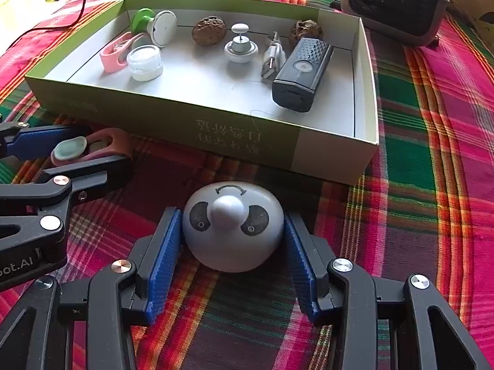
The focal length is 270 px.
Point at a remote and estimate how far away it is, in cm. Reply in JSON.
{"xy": [295, 86], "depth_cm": 15.5}
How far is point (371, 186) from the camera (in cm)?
13.6
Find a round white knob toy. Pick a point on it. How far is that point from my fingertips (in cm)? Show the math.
Where the fingertips would meet: at (230, 220), depth ≈ 12.9 cm
Round white knob toy: at (234, 223), depth ≈ 10.5 cm
Ahead = object depth − fingertip depth = 10.5 − 12.9 = -2.4 cm
Right of the fingertips ≈ 0.1 cm
Down from the fingertips ≈ -0.6 cm
Distance = √(ahead² + right² + down²) = √((-2.4)² + 0.1² + (-0.6)²) = 2.5 cm
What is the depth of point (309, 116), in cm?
16.7
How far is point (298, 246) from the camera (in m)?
0.09
